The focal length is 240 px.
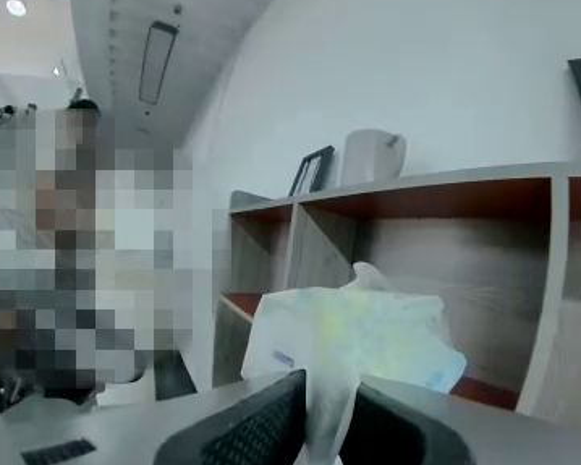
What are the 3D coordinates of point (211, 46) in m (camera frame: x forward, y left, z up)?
(1.924, 0.742, 1.667)

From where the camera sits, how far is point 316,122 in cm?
60.1

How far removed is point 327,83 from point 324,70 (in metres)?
0.063

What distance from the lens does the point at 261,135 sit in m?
0.893

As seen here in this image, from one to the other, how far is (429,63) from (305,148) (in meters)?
0.350

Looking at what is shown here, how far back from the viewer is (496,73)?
0.247 meters

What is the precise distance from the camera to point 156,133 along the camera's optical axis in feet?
12.016

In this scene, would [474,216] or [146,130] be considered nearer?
[474,216]

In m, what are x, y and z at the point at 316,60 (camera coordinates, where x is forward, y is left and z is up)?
(0.671, -0.066, 0.524)

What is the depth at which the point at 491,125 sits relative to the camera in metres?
0.253

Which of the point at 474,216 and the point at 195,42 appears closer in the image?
the point at 474,216

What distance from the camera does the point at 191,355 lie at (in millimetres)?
1305

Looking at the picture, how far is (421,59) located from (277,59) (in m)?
0.780

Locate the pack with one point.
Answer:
(355, 334)

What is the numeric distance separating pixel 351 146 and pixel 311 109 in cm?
37.4

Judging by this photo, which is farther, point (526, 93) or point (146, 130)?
point (146, 130)

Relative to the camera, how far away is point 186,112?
3.069 m

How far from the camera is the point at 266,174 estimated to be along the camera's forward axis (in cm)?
78.9
